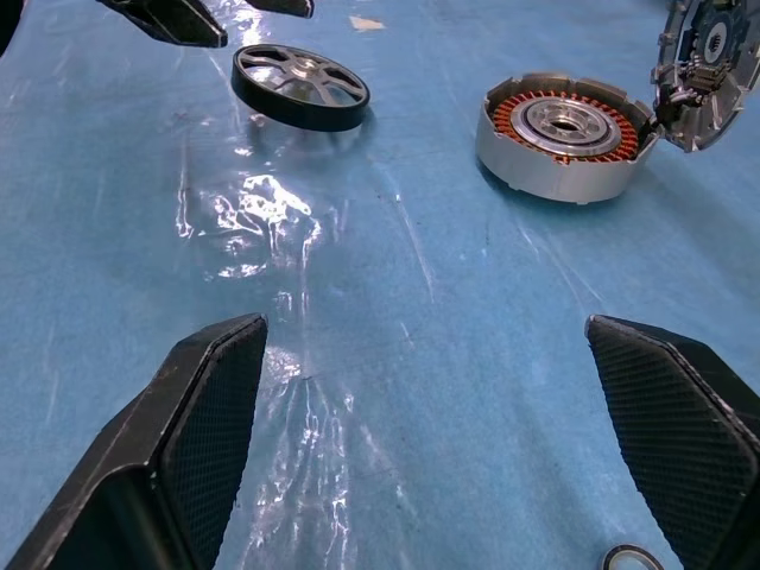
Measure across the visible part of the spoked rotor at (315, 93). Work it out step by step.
Physical size ≈ 7.8 cm
Endpoints: (232, 66), (365, 110)
Size in the image = sqrt((365 - 232)^2 + (110 - 66)^2) = 140 px
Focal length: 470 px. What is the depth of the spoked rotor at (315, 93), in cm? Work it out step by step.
Depth = focal length * physical size / size in the image = 470 * 7.8 / 140 = 26.2 cm
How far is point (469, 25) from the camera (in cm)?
40.3
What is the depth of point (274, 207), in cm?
24.3
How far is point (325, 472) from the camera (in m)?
0.158
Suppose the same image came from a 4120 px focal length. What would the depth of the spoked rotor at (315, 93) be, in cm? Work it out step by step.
Depth = focal length * physical size / size in the image = 4120 * 7.8 / 140 = 229.5 cm
